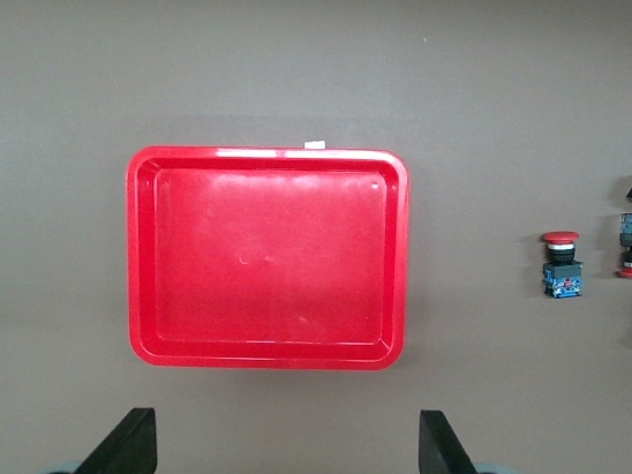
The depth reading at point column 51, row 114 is 54.7 cm.
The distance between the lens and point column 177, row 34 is 54.0 cm.
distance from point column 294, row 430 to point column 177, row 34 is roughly 51.4 cm
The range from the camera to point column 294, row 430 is 57.0 cm.
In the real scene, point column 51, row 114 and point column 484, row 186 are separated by 53.8 cm, point to point.
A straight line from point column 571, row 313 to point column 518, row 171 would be 19.3 cm long.
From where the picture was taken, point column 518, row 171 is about 54.8 cm away.
